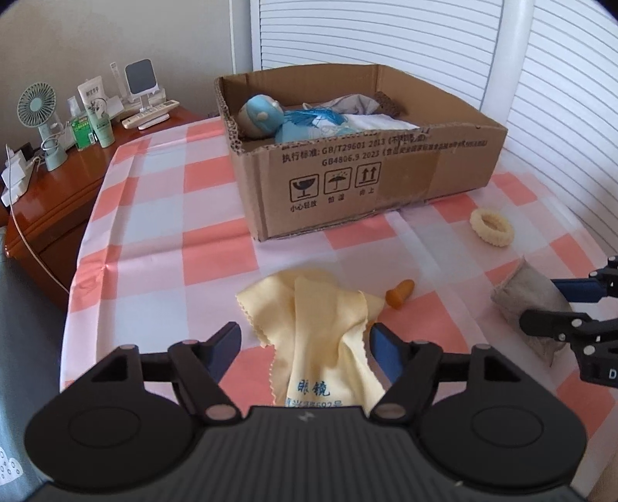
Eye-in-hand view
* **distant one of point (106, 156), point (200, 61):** Point (200, 61)
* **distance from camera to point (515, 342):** 158 millimeters
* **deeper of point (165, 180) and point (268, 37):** Point (268, 37)
